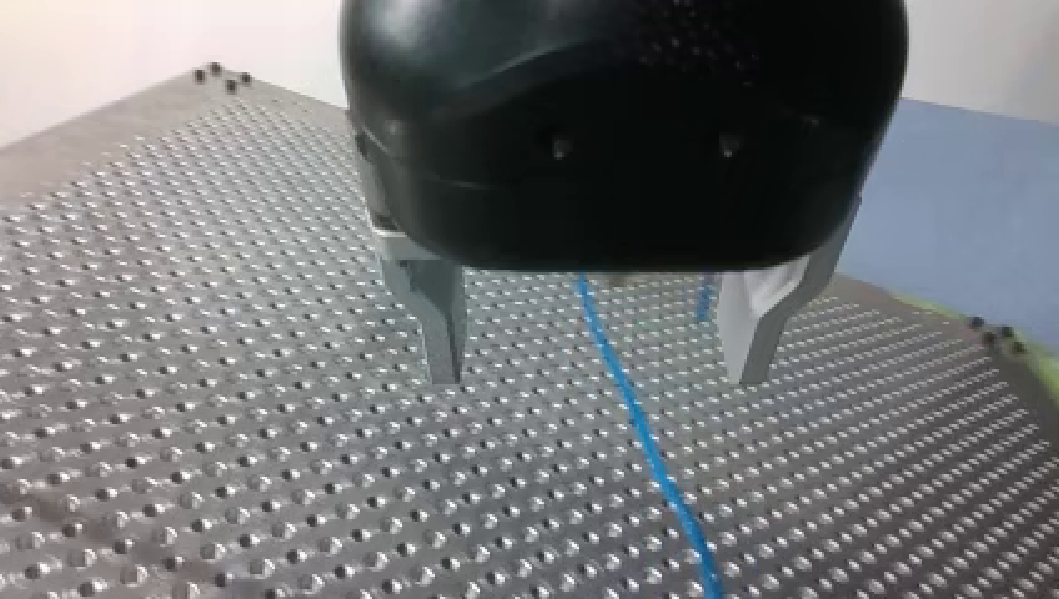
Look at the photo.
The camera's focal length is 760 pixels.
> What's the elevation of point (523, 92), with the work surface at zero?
9.6 inches
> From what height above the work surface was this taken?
10.5 inches
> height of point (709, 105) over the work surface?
9.8 inches
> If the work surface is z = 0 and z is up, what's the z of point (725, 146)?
9.6 inches
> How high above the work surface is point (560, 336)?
0.0 inches
